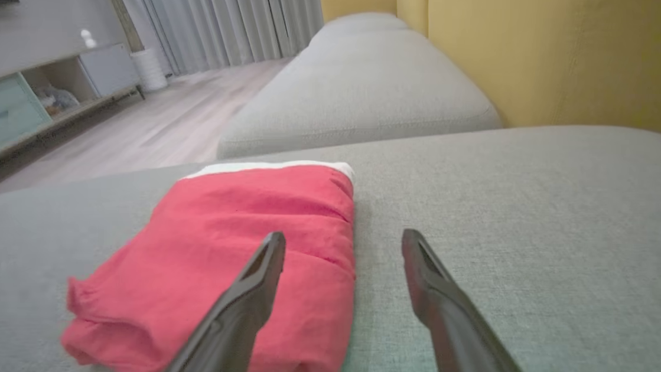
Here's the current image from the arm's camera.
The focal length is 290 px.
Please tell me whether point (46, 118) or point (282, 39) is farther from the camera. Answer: Point (282, 39) is more distant.
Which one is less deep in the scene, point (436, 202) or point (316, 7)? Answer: Point (436, 202).
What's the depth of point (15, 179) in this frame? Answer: It's 1.61 m away.
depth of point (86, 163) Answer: Somewhere near 1.61 m.
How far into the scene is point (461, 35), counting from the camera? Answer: It's about 0.85 m away.
